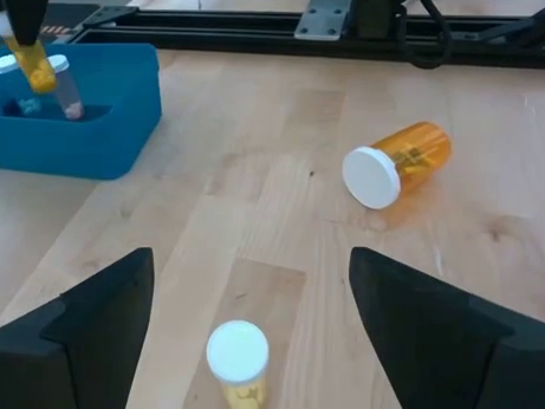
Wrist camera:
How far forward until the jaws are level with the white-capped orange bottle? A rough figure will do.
29 millimetres
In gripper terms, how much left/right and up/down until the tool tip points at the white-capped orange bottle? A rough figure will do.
left 3 millimetres; down 61 millimetres
